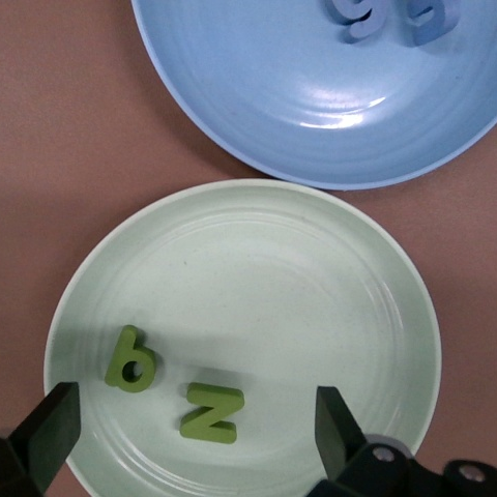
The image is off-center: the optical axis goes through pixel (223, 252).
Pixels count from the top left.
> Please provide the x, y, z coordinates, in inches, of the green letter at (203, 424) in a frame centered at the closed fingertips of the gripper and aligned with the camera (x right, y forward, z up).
(0.0, 2.0, -1.2)
